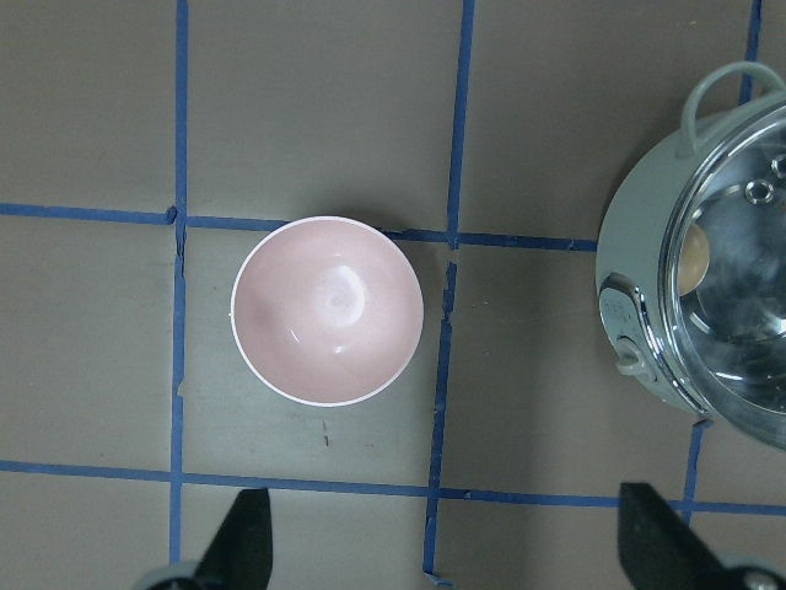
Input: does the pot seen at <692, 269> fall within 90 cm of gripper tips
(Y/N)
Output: Y.
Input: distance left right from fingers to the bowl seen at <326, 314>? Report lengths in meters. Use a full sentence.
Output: The lateral shift required before the jaws line up with the bowl seen at <326, 314> is 0.075 m to the left.
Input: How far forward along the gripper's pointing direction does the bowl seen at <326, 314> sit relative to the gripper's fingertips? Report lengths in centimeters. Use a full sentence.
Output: The approach-axis offset between the TCP and the bowl seen at <326, 314> is 34.5 cm.
